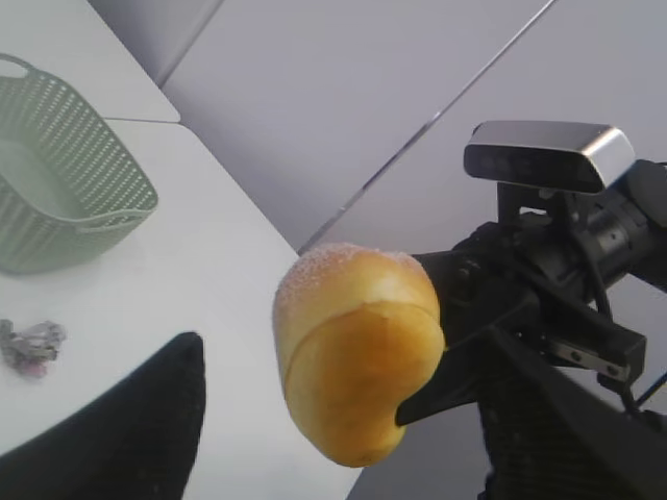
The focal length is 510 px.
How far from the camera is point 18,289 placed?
453 mm

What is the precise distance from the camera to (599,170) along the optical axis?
19.4 cm

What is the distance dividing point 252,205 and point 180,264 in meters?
0.237

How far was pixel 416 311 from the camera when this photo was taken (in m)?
0.143

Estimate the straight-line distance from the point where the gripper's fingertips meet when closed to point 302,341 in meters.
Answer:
0.031

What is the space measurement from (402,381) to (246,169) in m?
0.891

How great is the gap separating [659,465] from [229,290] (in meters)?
0.614

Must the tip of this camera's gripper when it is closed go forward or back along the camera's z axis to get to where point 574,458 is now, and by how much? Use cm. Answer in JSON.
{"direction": "back", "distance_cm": 4.4}

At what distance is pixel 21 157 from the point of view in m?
0.554

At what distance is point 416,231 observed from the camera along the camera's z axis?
940 mm

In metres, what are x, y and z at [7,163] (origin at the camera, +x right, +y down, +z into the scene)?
(-0.337, -0.072, 0.535)

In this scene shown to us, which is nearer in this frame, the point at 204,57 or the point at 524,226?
the point at 524,226

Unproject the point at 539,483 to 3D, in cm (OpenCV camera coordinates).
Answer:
(3.6, 4.4, 9.0)

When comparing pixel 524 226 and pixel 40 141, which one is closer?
pixel 524 226

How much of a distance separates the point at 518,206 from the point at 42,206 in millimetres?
477

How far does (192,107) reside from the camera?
99.4 cm

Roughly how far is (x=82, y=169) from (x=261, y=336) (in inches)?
10.97

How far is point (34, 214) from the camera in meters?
0.413

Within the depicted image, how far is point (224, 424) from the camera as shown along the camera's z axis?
0.509 m

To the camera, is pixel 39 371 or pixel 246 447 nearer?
pixel 39 371

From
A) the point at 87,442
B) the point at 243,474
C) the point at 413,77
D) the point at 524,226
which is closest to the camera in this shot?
the point at 87,442

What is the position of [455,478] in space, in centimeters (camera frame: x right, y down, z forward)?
(21.0, 42.4, 89.1)

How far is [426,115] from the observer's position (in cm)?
86.1

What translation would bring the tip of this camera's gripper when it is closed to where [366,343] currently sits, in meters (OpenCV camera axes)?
(0.007, -0.001, 0.023)

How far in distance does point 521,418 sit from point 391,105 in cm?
82.1

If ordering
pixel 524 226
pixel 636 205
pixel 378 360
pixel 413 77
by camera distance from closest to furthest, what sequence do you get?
pixel 378 360
pixel 524 226
pixel 636 205
pixel 413 77

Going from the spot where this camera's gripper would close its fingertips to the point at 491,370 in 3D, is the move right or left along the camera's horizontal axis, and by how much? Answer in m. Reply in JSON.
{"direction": "right", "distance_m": 0.032}
